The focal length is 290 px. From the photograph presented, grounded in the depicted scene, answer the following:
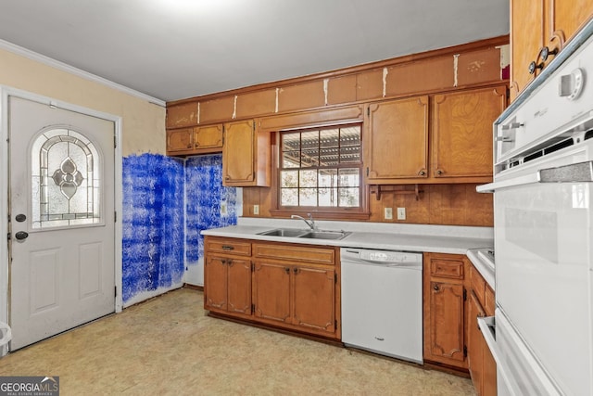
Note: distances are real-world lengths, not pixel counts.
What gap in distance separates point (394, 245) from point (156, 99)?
133 inches

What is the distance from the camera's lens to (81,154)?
2896mm

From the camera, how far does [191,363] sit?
227 centimetres

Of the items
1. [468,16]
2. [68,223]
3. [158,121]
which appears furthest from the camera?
[158,121]

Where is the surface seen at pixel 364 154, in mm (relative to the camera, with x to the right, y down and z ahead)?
(657, -420, 2758)

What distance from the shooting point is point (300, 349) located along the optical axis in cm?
248

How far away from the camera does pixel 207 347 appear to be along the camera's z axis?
2.50 metres

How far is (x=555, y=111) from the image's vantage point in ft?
2.27

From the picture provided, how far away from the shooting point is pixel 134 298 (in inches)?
135

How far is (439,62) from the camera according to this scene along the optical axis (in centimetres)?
246

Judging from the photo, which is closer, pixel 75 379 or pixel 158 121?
pixel 75 379

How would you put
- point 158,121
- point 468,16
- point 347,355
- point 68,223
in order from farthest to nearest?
point 158,121 → point 68,223 → point 347,355 → point 468,16

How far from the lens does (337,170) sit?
3188 millimetres

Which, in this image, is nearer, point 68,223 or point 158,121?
point 68,223

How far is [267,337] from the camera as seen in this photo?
269 cm

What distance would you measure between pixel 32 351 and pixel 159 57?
2764mm

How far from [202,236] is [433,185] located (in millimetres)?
2988

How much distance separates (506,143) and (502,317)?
2.21 feet

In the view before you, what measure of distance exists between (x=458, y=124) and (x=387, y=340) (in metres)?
1.86

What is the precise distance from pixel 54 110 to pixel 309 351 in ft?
10.5

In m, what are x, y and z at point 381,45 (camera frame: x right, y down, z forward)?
(0.71, -1.27, 2.39)

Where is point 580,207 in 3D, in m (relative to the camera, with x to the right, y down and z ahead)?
(0.53, 0.02, 0.53)

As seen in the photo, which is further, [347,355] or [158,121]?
[158,121]
